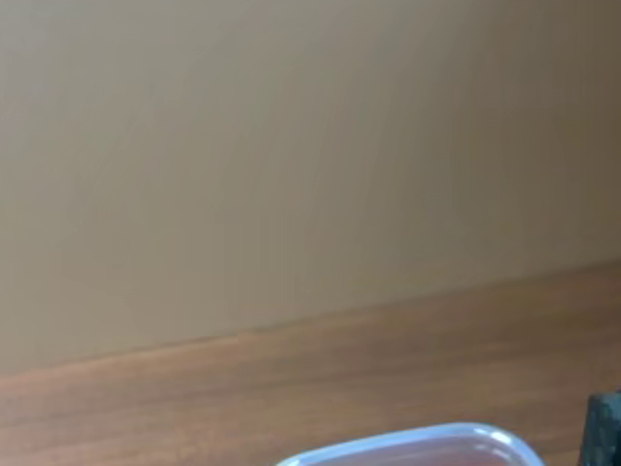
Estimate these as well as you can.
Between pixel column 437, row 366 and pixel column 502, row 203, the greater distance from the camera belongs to pixel column 502, row 203.
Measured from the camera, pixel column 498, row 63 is 60 cm away.
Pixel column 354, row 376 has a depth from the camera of 57 cm.
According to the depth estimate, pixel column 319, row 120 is 60 cm from the camera.
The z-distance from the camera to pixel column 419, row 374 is 56 cm.
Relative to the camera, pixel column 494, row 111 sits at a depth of 62 cm.
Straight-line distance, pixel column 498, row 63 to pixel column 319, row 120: 18 cm.
